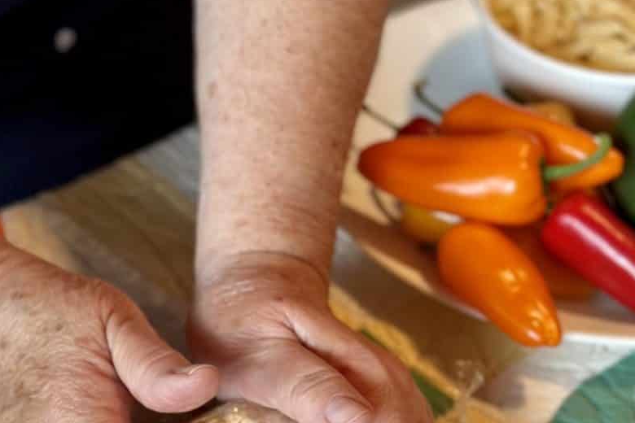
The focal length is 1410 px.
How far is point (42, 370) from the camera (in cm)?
51.3
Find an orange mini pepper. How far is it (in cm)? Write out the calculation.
Location: (463, 175)
Edge pixels: (358, 163), (543, 185)
Apparent size = √((543 − 358)² + (185 − 163)²) = 186 px
Actual size ≈ 8.5 cm
Distance = focal length × actual size / apparent size = 1410 × 8.5 / 186 = 64.4 cm
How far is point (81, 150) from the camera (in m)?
0.748
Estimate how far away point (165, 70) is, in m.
0.779
